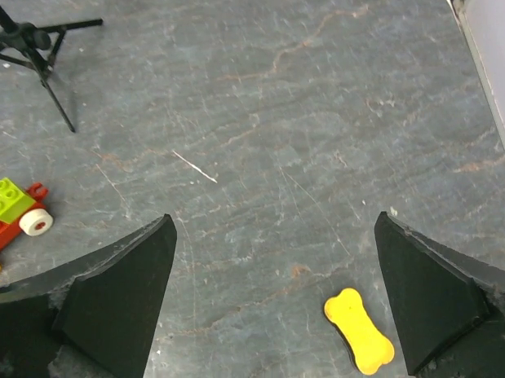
Facing the camera, which way do I nudge the yellow eraser so it gets nearer the green cube @ [5, 200], my left or right?
a) left
b) right
-> b
Once the photo is flipped top to bottom, which side of the frame holds the green cube @ [5, 200], right or left?
a) right
b) left
-> b
Would you disagree or agree with calling it a mistake to say the yellow eraser is right of the gripper from the camera's view?
a) disagree
b) agree
-> a
